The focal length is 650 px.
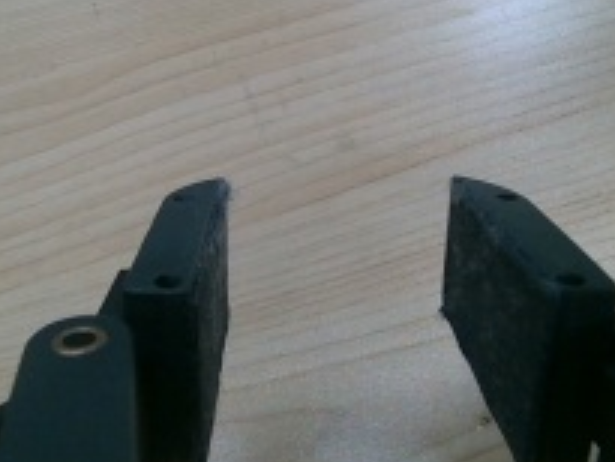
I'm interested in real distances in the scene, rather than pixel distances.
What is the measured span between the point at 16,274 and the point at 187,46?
9.6 centimetres

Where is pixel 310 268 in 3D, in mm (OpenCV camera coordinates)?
(0, 9, 159)

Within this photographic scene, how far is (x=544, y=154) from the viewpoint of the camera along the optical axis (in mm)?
175

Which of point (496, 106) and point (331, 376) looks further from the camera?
point (496, 106)

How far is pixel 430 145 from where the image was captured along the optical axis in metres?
0.180

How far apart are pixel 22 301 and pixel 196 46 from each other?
0.336ft

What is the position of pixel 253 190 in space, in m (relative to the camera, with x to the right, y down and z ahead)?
(-0.015, -0.011, 0.176)

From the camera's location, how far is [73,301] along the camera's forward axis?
159 mm

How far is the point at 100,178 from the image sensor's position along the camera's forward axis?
0.182m

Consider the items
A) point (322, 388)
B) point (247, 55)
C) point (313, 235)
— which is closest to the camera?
point (322, 388)

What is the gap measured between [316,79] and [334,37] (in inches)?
0.82

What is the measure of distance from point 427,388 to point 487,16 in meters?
0.130

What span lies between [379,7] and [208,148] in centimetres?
8.1

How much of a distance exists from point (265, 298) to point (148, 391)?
0.079 meters

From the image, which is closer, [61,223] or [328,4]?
[61,223]

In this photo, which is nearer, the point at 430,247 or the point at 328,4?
the point at 430,247

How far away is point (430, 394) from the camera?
139 mm

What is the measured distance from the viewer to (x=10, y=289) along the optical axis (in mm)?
163

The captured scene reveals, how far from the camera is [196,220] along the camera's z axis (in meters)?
0.090

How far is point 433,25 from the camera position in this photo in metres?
0.211

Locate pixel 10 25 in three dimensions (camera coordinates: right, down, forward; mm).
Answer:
(-111, -76, 232)

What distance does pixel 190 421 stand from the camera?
79mm

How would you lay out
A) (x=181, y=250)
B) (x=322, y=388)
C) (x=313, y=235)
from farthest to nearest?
(x=313, y=235), (x=322, y=388), (x=181, y=250)
